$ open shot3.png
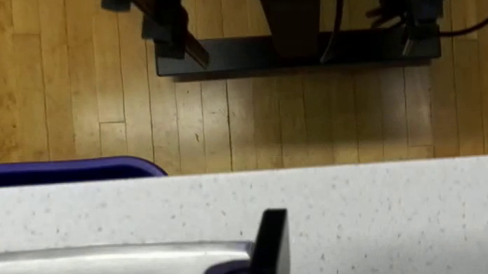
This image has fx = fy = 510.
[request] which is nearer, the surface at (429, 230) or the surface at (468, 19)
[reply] the surface at (429, 230)
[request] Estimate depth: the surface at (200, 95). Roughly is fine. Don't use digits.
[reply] one hundred twenty-three centimetres
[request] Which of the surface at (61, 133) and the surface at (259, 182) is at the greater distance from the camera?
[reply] the surface at (61, 133)
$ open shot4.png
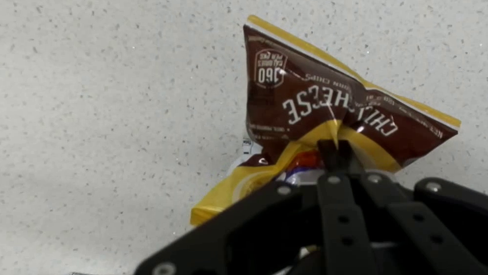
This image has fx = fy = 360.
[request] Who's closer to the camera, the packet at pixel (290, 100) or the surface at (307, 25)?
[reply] the packet at pixel (290, 100)
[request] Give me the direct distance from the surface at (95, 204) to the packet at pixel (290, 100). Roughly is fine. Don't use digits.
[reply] twenty-two centimetres
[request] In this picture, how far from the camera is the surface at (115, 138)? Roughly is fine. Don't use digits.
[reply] twenty-nine centimetres
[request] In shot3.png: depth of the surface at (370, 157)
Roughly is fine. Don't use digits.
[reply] one hundred sixteen centimetres
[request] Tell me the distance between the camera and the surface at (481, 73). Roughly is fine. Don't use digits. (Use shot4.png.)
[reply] twenty-six centimetres
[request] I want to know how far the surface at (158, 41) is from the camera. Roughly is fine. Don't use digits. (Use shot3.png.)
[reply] forty-one centimetres
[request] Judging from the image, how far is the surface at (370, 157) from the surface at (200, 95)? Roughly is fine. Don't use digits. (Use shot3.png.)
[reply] forty-two centimetres
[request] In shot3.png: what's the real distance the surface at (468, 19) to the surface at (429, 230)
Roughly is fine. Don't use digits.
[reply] ninety-eight centimetres
